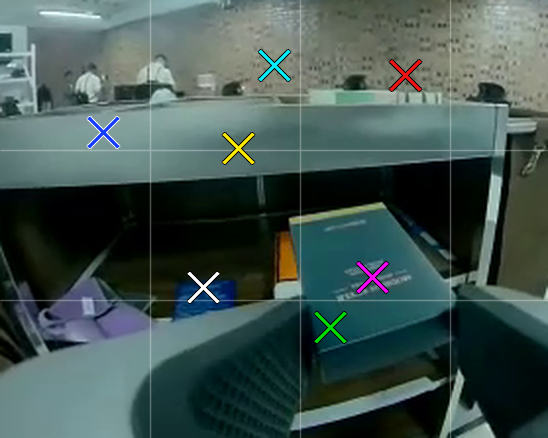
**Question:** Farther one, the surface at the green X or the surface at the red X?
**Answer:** The surface at the red X

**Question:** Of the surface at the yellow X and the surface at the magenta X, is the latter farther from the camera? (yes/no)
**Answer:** No

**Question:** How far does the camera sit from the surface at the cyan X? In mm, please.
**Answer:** ~3824 mm

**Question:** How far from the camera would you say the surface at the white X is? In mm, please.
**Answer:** ~523 mm

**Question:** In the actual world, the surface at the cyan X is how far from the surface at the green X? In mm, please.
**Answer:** ~4302 mm

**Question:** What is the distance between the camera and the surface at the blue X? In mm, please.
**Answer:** ~313 mm

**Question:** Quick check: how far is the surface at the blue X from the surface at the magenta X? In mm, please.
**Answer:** ~331 mm

